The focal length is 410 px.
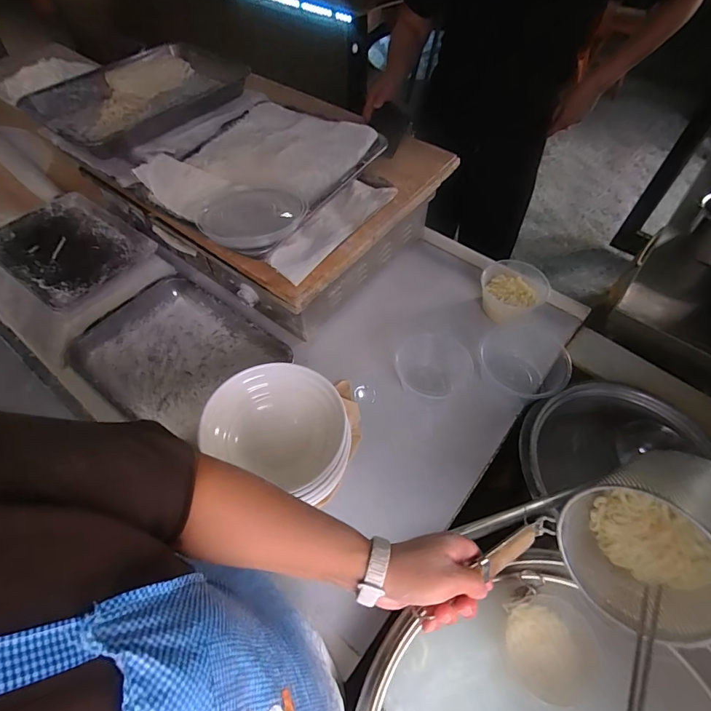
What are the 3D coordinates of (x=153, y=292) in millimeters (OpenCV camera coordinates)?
(-462, -144, 941)

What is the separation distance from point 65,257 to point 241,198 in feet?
1.693

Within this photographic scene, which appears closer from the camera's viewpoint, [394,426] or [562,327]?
[394,426]

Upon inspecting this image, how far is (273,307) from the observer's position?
850mm

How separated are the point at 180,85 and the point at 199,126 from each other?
8.89 inches

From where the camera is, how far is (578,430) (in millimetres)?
854

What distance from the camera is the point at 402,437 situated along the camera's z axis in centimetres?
76.1

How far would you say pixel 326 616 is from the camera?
60.0 centimetres

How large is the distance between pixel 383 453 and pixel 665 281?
89.5cm

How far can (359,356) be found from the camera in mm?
979

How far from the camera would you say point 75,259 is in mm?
924

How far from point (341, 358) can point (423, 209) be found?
0.430m

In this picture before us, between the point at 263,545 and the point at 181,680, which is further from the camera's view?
the point at 263,545

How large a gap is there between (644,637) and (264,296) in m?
0.763

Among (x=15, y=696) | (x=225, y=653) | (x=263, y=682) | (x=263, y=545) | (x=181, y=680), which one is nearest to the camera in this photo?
(x=15, y=696)

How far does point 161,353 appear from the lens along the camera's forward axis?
894mm

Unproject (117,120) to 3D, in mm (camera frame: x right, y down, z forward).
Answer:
(-494, -488, 859)

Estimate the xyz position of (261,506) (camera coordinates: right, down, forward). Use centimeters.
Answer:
(-8.9, 14.2, 38.5)

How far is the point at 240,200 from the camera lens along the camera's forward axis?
692 mm

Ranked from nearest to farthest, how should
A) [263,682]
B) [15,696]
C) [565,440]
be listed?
[15,696]
[263,682]
[565,440]

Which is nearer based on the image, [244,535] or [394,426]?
[244,535]

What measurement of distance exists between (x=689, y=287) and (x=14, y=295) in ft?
5.192

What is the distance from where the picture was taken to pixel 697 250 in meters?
1.006
